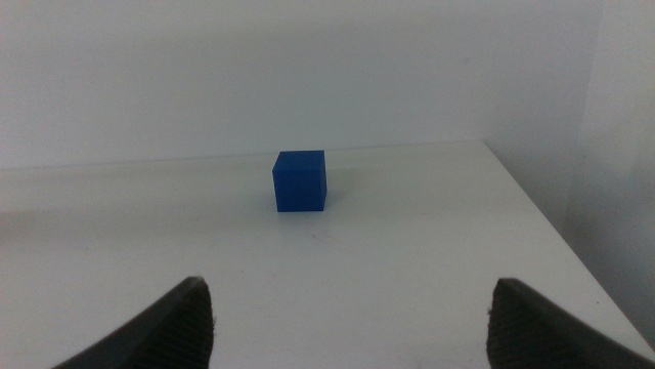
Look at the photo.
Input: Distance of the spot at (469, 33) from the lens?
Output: 58.7 cm
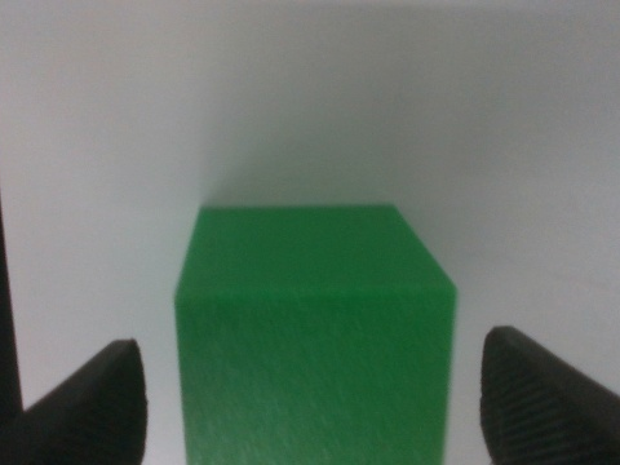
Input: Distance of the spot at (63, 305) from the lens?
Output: 15.4 cm
